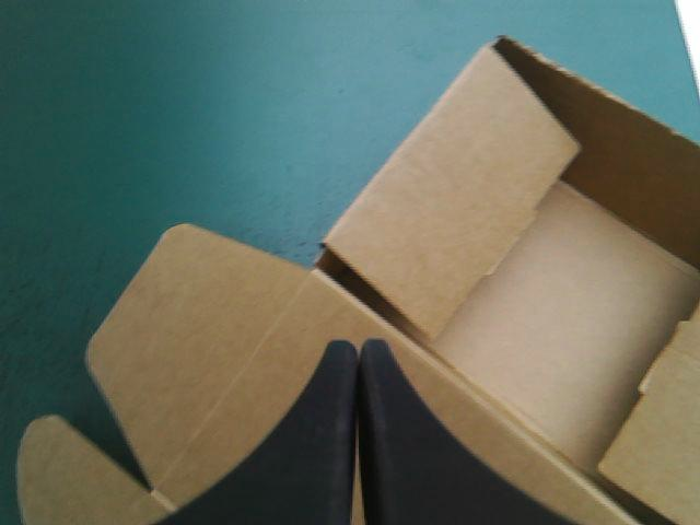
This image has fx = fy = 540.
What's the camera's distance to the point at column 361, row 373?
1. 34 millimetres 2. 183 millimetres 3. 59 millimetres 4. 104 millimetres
4
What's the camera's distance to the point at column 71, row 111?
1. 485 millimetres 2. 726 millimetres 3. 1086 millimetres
1
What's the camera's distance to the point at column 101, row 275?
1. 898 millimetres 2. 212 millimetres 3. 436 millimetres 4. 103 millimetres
3
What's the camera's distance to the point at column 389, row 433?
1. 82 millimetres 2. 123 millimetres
1
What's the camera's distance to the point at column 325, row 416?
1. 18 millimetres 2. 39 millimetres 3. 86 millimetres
3
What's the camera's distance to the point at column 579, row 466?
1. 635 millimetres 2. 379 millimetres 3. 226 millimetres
2
